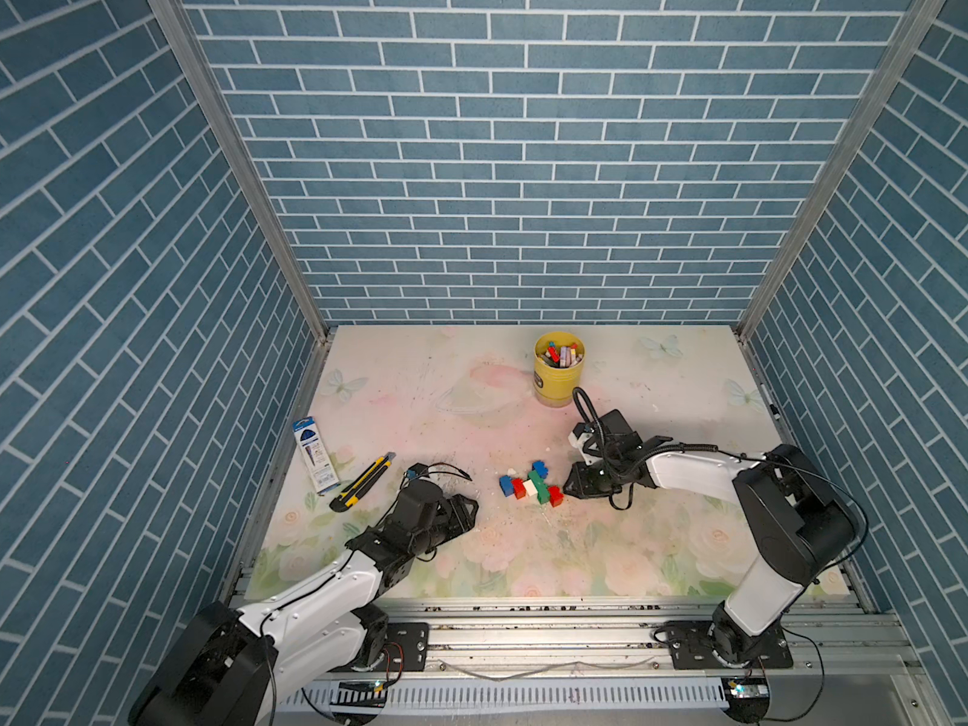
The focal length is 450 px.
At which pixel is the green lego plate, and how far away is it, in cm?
(541, 486), 90.9 cm
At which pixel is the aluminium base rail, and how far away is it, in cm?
(487, 654), 74.7 cm
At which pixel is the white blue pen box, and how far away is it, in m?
(319, 463), 0.959 m
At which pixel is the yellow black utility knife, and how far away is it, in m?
(349, 497), 0.905 m
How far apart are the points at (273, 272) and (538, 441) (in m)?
0.736
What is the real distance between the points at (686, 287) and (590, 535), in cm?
68.5
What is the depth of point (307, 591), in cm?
51.5
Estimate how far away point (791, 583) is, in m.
0.491
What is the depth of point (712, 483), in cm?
57.2
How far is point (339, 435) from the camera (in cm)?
102.1
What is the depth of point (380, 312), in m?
1.231
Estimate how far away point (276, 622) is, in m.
0.462
